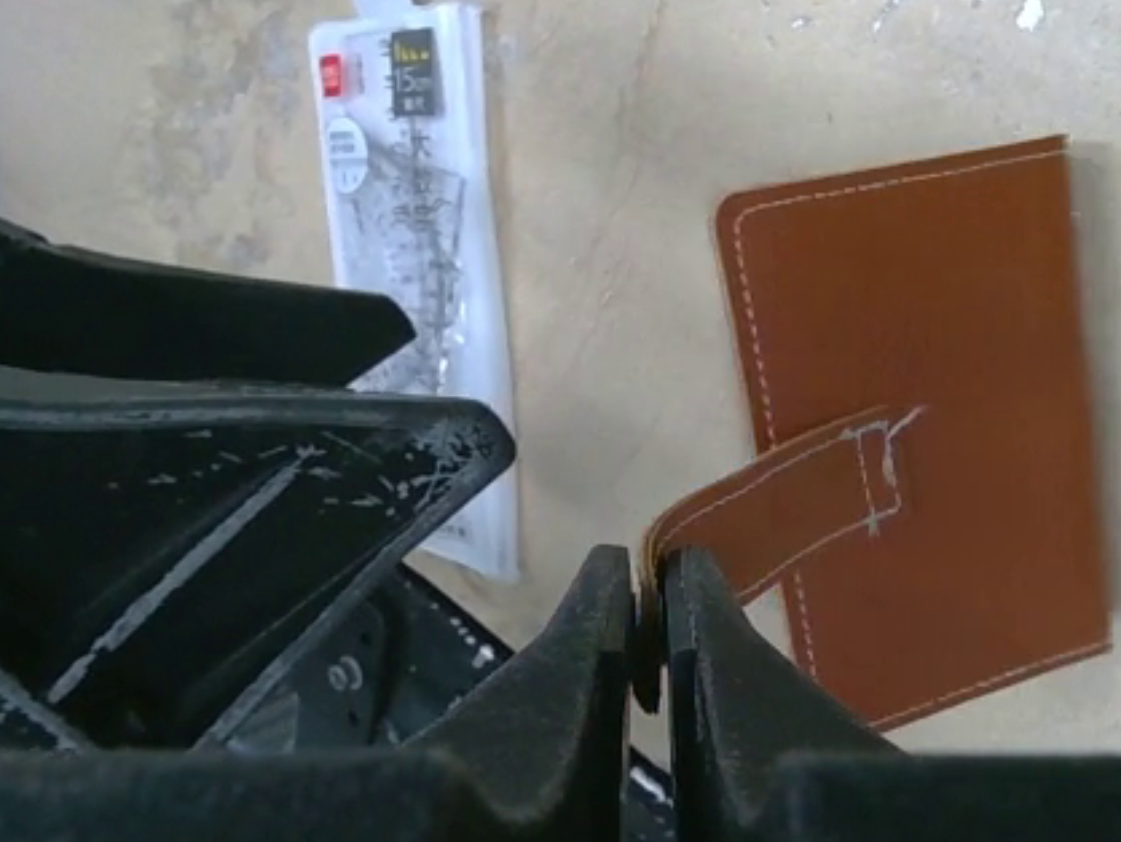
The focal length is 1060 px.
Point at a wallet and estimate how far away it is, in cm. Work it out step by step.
Position in the image: (918, 500)
Edges: (840, 177), (892, 724)
Span in the image = √((892 − 840)² + (724 − 177)²) = 549 px
Physical span ≈ 10.1 cm
Distance = focal length × physical span ÷ span in the image = 1060 × 10.1 ÷ 549 = 19.5 cm
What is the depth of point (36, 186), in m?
0.500
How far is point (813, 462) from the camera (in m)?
0.173
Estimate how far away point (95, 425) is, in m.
0.144
